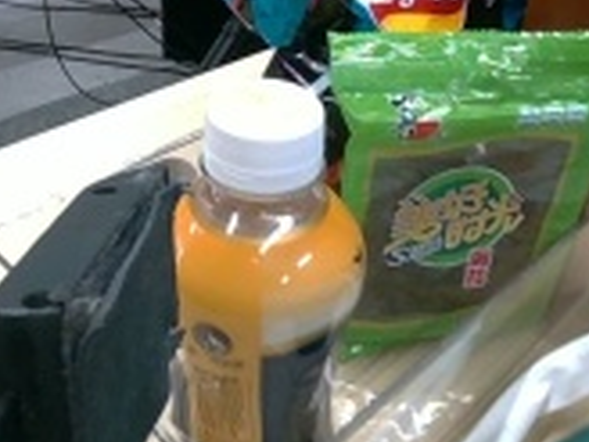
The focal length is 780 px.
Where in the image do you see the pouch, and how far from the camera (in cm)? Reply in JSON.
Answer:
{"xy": [472, 192], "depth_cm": 29.8}

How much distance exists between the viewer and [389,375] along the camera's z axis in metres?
0.351

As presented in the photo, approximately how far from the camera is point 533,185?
300mm

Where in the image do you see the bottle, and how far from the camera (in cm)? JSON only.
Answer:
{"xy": [263, 307], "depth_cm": 19.7}

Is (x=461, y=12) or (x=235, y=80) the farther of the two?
(x=235, y=80)

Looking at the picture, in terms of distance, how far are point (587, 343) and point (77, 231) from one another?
0.899ft

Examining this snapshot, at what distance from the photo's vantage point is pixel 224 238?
19.8cm

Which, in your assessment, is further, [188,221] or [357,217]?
[357,217]

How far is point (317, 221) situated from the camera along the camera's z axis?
0.202 meters

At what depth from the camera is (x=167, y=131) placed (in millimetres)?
504

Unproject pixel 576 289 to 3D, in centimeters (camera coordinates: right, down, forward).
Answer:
(13.8, 3.3, 37.6)

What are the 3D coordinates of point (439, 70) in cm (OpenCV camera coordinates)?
(5.1, -5.2, 26.5)

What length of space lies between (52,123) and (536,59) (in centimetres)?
152.7

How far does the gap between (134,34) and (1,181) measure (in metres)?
1.647

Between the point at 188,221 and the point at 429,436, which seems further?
the point at 429,436

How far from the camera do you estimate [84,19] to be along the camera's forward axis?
2064 millimetres

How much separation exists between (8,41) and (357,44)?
187.9 cm

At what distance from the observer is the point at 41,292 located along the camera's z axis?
2.89 inches

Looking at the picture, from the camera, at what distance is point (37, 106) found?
5.654ft
